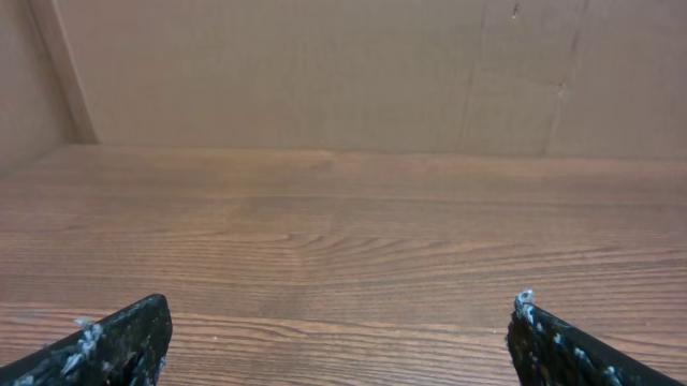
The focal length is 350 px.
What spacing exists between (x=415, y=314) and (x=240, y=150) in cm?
44.7

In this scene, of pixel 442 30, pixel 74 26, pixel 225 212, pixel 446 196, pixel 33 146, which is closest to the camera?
pixel 225 212

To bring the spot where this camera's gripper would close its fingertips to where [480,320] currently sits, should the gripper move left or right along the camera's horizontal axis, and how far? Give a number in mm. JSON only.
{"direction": "right", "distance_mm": 120}

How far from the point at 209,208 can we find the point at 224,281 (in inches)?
5.79

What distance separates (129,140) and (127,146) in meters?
0.011

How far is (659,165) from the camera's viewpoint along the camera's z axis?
1.874ft

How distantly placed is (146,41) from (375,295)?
0.548m

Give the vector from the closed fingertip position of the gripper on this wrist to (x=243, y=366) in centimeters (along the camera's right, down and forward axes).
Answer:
(-7.7, 9.9, 17.2)

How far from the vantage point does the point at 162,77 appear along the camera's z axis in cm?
59.3

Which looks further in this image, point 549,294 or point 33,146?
point 33,146

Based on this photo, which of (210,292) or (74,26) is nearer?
(210,292)

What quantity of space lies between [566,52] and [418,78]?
8.92 inches

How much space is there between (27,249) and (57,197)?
12.3 cm

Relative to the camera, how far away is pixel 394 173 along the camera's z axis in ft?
1.809

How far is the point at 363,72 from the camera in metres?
0.566

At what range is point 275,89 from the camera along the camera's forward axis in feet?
1.932

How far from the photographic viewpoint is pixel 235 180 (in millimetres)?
531

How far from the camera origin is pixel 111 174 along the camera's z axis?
0.549 m

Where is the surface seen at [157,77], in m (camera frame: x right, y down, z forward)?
(-0.321, -0.198, 0.593)

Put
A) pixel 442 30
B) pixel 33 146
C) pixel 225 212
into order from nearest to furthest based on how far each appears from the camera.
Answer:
1. pixel 225 212
2. pixel 442 30
3. pixel 33 146

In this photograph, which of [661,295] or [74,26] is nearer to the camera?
[661,295]

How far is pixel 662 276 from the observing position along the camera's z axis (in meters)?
0.349

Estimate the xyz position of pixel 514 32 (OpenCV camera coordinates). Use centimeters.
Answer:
(25.7, -24.3, 52.3)

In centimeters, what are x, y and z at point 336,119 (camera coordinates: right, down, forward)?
(-1.4, -12.8, 60.6)

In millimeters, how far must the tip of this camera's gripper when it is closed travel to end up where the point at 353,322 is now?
222

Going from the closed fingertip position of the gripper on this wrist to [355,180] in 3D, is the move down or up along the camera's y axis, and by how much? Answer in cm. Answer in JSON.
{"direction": "up", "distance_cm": 5.3}

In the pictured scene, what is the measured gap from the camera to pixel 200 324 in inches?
11.84
